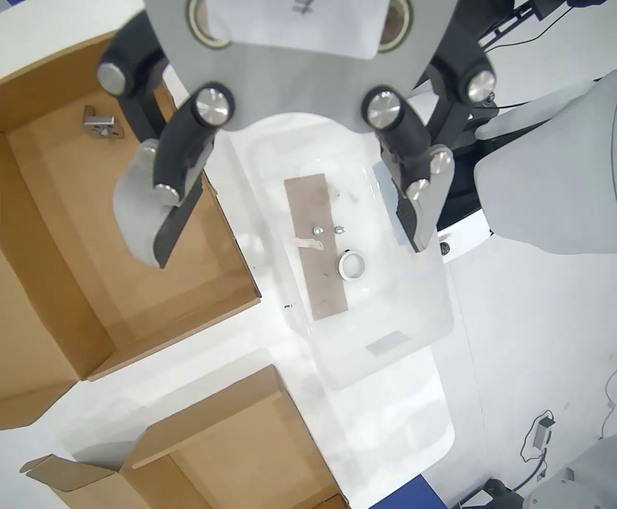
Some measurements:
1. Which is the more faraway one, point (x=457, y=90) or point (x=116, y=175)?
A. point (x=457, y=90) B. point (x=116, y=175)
B
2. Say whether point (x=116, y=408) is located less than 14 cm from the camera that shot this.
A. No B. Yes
A
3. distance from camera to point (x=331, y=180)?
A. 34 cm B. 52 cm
A
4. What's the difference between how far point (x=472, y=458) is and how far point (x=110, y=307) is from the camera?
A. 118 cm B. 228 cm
A
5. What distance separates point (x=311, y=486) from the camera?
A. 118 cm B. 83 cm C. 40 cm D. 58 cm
C
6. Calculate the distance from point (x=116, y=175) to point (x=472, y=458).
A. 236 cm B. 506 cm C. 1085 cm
A
